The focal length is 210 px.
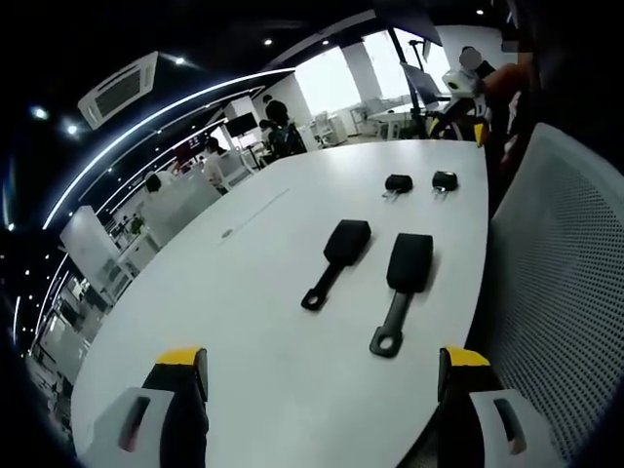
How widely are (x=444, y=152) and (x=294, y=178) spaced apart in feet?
1.712

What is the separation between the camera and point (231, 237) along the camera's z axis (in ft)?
1.765

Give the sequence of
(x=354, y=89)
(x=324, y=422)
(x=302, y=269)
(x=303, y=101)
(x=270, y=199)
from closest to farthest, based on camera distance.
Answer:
(x=324, y=422) < (x=302, y=269) < (x=270, y=199) < (x=354, y=89) < (x=303, y=101)

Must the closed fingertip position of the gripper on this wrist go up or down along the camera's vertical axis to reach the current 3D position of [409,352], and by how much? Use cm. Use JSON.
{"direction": "down", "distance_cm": 4.6}

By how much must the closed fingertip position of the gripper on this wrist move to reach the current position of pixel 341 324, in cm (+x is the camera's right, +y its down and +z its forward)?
(1.8, 3.1, 11.9)

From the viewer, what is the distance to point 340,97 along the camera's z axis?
3.876 metres

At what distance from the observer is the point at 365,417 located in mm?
143

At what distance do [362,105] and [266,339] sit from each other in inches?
185.38

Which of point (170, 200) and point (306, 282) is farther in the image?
point (170, 200)

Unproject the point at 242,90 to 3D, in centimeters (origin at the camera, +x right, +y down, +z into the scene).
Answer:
(-228.3, -443.7, 418.3)

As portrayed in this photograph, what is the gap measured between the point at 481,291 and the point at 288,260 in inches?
12.06

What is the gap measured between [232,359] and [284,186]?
0.589m

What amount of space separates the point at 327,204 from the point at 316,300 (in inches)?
10.67

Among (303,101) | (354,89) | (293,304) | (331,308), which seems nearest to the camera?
(331,308)

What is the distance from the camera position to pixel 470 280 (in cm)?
20.7

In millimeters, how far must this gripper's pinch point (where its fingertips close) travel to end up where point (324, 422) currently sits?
116

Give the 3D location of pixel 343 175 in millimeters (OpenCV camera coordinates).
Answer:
(59, -221, 589)

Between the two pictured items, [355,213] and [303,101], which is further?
[303,101]

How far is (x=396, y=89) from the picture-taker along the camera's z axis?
3.084 meters

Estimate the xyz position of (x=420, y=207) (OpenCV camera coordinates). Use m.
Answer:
(0.179, -0.077, 0.348)

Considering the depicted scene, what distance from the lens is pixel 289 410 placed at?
0.552ft

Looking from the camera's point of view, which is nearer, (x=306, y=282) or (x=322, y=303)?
(x=322, y=303)

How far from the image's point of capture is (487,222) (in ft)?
0.812

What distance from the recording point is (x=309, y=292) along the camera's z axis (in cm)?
28.3

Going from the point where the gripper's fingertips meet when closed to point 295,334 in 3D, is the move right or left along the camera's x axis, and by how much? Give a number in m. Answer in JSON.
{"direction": "left", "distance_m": 0.039}

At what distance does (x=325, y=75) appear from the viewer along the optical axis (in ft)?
11.940

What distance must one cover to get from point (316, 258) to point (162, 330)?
1.289 ft
